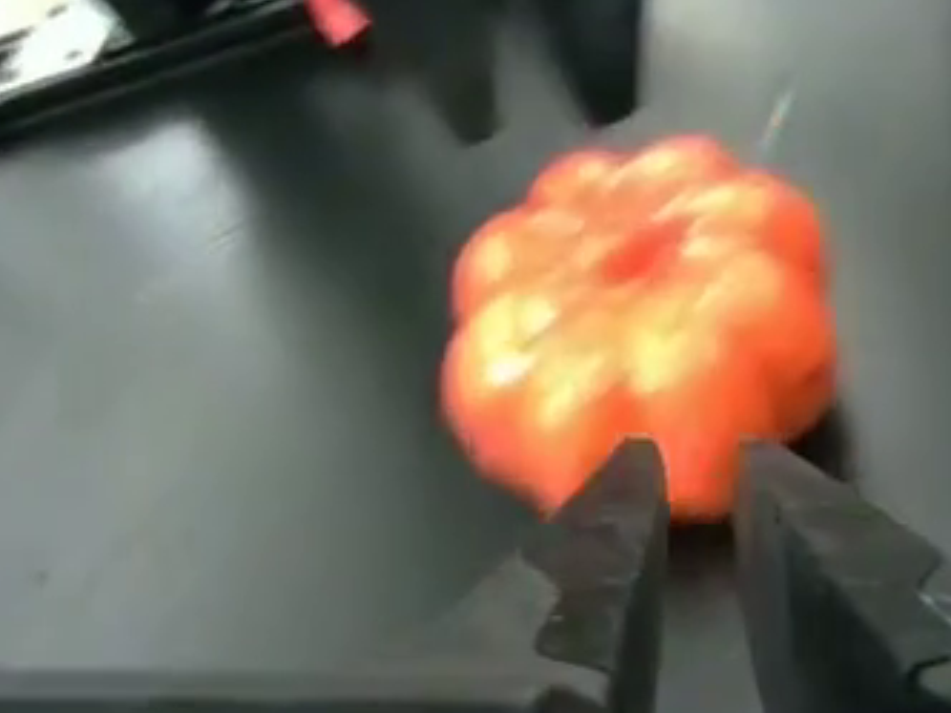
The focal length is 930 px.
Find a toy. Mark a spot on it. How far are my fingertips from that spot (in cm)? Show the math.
Where the fingertips would meet: at (701, 477), depth ≈ 11.0 cm
Toy: at (643, 327), depth ≈ 16.0 cm
Forward = object depth - fingertip depth = 16.0 - 11.0 = 5.0 cm
Right of the fingertips ≈ -0.5 cm
Down from the fingertips ≈ -1.7 cm
Straight-line distance = sqrt(forward^2 + right^2 + down^2) = sqrt(5.0^2 + (-0.5)^2 + (-1.7)^2) = 5.3 cm
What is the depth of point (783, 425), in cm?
17.1
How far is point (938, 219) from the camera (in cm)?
22.7
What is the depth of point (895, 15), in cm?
28.4
